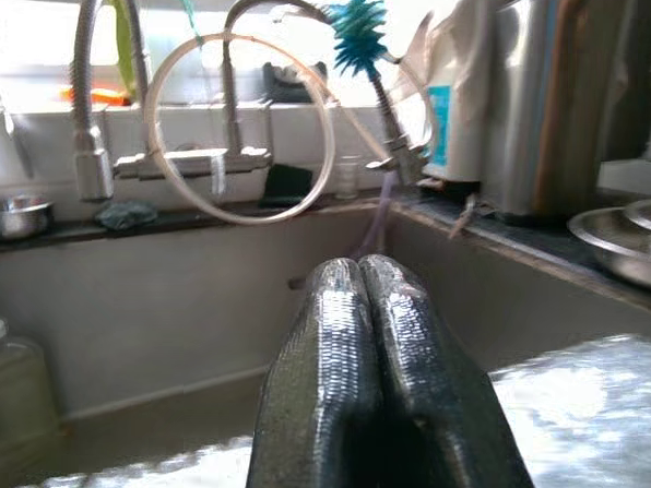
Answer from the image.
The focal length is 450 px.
> Checking: how far is the spot at pixel (632, 256) from my camera right now? (in m)
Approx. 0.312 m
> Which sits in front relative to the camera, the spot at pixel (299, 180) or the spot at pixel (77, 284)?
The spot at pixel (77, 284)
> Find the distance between the spot at pixel (229, 316) and the camera. (in m)
Approx. 0.573 m
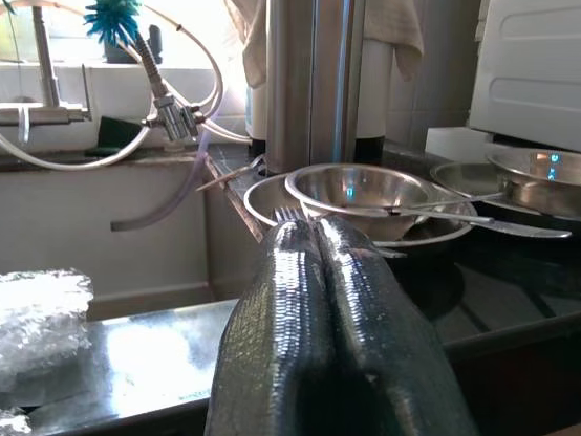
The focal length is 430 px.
> Checking: how far is the spot at pixel (262, 2) from my camera right now? (in m)
Approx. 0.522 m
> Which sits in front relative to the camera, the spot at pixel (322, 311) or the spot at pixel (227, 129)?
The spot at pixel (322, 311)
> Find the distance between the spot at pixel (60, 401) and the camera. (in m)
Approx. 0.183 m
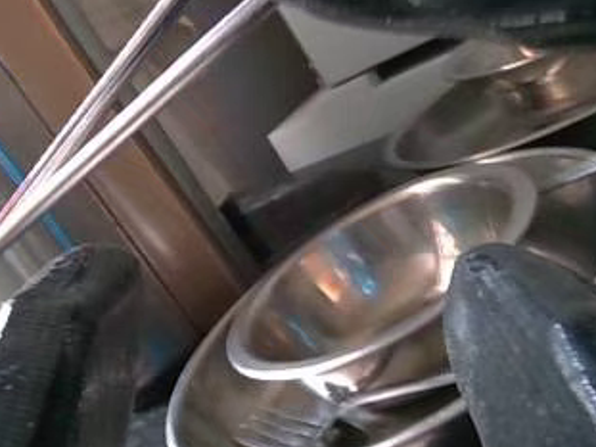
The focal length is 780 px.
> Checking: how far is the spot at pixel (41, 300) from my camera right now? (in m)
Approx. 0.076 m
> Which sits in front relative to the camera, the spot at pixel (115, 296) or the spot at pixel (447, 438)?
The spot at pixel (115, 296)
> Find the distance between the spot at pixel (338, 286) and the camera. (in m)
Approx. 0.313 m
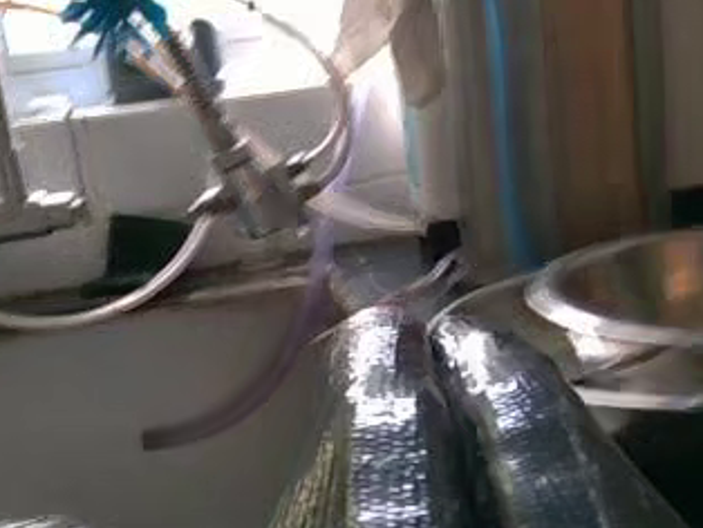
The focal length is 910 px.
> Checking: how far is the spot at pixel (601, 195) from my camera right now? (in m)
Approx. 0.457 m
> Which sits in front relative to the camera, the spot at pixel (280, 81) or the spot at pixel (686, 287)?
The spot at pixel (686, 287)
> Find the distance between the spot at pixel (128, 236) and the camera. (in m)
Approx. 0.653 m
